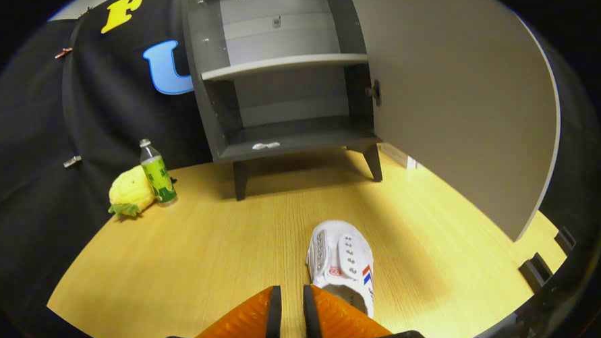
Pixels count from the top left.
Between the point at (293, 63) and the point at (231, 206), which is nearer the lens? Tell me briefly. Closer: the point at (293, 63)
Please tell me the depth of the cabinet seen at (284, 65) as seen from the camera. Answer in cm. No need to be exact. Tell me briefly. That's 43 cm.
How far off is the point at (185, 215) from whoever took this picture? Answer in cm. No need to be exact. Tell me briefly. About 47 cm.
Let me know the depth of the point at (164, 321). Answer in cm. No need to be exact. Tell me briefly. It's 20 cm away.
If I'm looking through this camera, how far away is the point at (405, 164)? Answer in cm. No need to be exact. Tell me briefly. The point at (405, 164) sits about 58 cm away.
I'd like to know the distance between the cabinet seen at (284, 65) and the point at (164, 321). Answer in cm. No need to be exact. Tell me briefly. The distance is about 58 cm.
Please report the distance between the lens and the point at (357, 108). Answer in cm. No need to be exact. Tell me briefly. About 61 cm.
